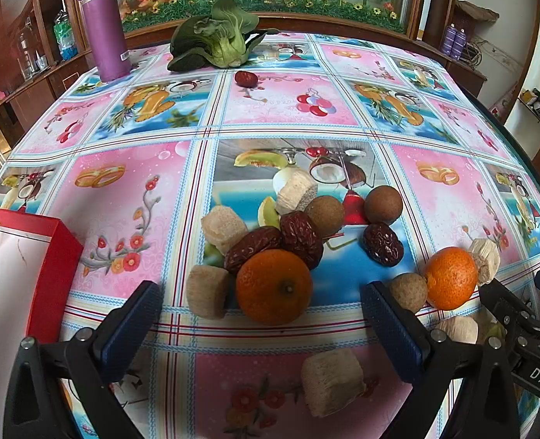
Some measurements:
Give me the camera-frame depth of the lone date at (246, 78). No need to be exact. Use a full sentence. Seen from the camera, the lone date at (246, 78) lies at a depth of 0.23 m.
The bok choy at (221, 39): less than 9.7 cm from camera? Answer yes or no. No
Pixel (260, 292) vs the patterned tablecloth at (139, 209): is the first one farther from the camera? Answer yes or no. No
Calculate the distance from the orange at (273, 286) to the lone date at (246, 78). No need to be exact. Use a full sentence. The Euclidean distance from the orange at (273, 286) to the lone date at (246, 78) measures 0.23 m.
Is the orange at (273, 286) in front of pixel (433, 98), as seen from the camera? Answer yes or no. Yes
